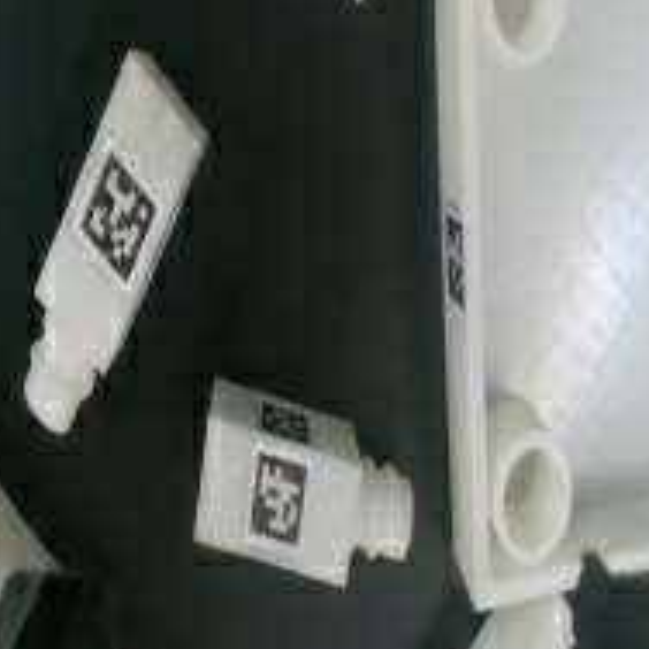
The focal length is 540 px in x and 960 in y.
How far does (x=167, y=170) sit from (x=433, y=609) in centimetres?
16.7

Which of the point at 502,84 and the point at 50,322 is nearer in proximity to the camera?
the point at 50,322

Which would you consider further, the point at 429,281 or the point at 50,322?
the point at 429,281

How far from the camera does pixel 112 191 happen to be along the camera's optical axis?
196 mm

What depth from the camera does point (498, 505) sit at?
0.744ft

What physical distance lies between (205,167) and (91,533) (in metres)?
0.106

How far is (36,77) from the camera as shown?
21.6 centimetres

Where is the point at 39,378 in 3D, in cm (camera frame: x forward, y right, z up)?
(20.9, -11.0, -1.2)

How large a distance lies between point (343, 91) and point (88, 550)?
161 millimetres

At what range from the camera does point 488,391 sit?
24.9cm

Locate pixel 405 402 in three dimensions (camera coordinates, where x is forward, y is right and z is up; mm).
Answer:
(248, 37, -20)

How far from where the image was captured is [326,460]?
0.710 ft

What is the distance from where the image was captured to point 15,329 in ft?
0.750

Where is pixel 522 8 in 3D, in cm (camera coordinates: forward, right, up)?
(21.4, 7.7, 6.9)

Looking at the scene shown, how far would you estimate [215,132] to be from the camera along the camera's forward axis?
22.5cm

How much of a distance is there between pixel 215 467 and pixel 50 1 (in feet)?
0.403

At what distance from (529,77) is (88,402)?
0.205 m

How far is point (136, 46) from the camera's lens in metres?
0.218

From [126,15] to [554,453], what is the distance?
0.203m

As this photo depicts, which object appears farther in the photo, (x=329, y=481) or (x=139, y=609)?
(x=139, y=609)

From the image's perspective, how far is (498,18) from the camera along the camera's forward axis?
214mm
